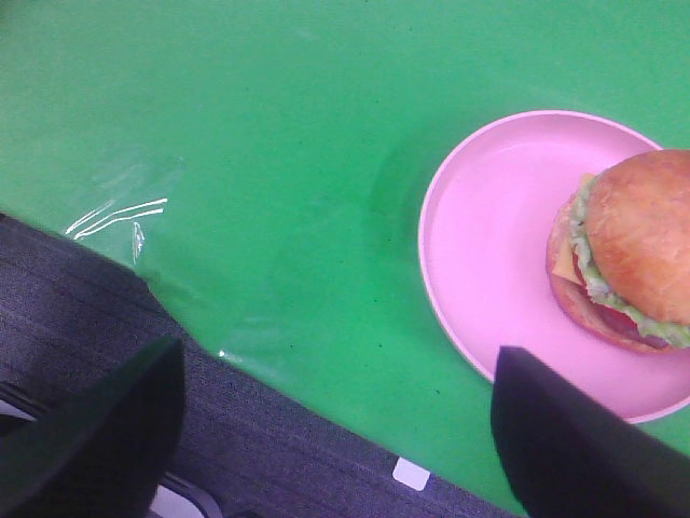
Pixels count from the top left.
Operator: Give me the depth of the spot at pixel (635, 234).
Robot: 10.0 inches
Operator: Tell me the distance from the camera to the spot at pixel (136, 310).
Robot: 44.8 inches
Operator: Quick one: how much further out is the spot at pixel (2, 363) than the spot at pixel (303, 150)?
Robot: 28.3 inches
